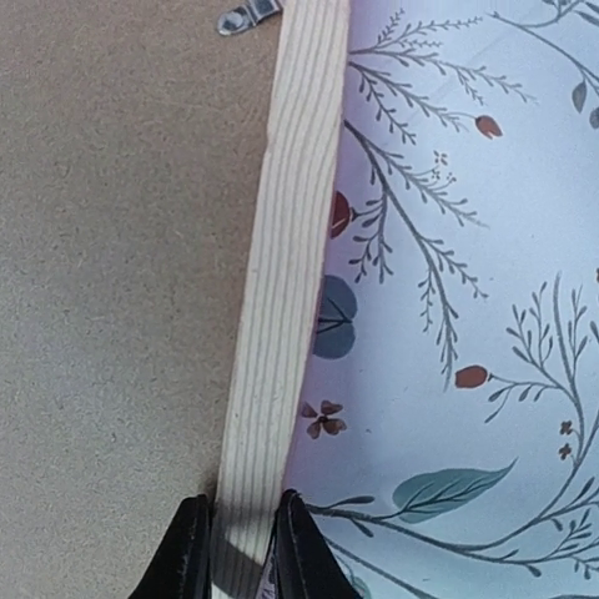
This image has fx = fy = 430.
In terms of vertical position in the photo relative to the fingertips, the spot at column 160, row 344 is further up.
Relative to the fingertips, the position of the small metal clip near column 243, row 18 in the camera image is higher.
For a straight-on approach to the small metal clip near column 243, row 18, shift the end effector 0.0 inches right and 4.4 inches up.
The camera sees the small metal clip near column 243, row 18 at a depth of 3.7 inches.
